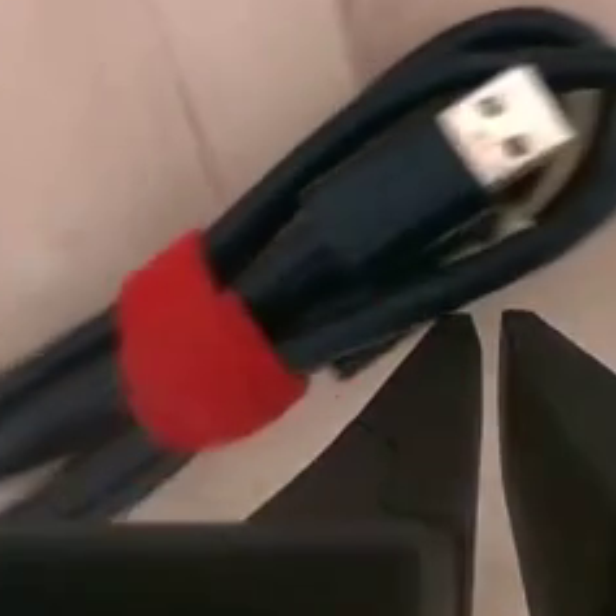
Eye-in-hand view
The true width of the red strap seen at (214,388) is 0.8 inches.
